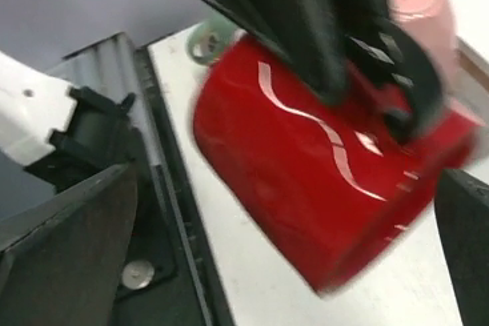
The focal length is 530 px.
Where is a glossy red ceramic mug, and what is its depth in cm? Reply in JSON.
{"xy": [317, 172], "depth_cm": 16.6}
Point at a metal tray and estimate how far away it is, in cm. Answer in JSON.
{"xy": [483, 89], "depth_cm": 53.6}
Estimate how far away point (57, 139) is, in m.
0.420
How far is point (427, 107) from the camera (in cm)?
14.4
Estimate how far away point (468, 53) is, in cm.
56.6
